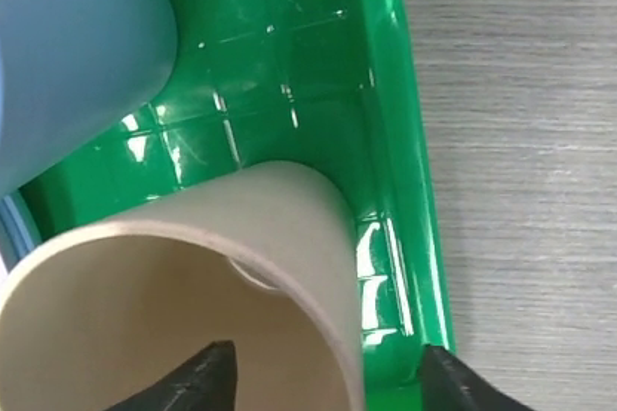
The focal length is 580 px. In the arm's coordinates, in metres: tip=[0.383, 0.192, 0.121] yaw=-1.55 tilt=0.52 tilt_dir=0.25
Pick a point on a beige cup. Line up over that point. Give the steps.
Beige cup: at (77, 304)
Where the gripper would land: (360, 243)
Offset right in the image ≈ -0.064 m
Offset up in the image ≈ 0.011 m (measured in the arm's xy plane; from this camera angle, the point appears below the landing spot)
Image right, in the arm's axes = (cos(yaw), sin(yaw)) = (cos(-1.55), sin(-1.55)) = (0.021, -1.000)
Image up, in the arm's axes = (-sin(yaw), cos(yaw)) = (1.000, 0.021)
Move = offset right * image right + offset up * image up = -0.064 * (0.021, -1.000) + 0.011 * (1.000, 0.021) = (0.010, 0.064) m
Goal = tip + move = (0.383, 0.192) + (0.010, 0.064) = (0.393, 0.256) m
Length of the move = sqrt(0.010^2 + 0.064^2) = 0.065 m
Lined up before moving (within 0.02 m)? 0.065 >= 0.02, so no
